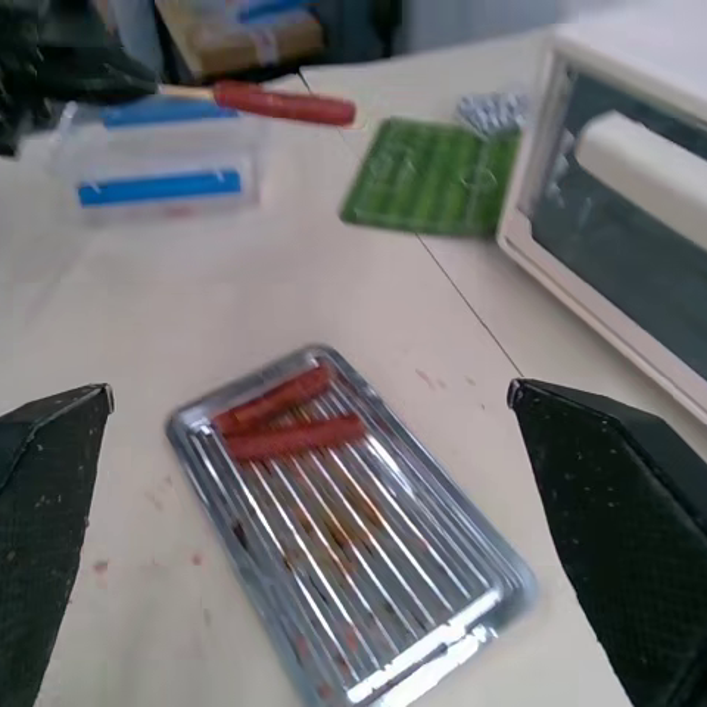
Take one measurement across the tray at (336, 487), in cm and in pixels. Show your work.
True span ≈ 22.7 cm
Edge pixels: (270, 364), (439, 679)
Span in pixels = √((439 - 270)² + (679 - 364)²) = 357 px
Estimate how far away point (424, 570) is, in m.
0.33
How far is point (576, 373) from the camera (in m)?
0.41
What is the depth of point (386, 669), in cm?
29.6
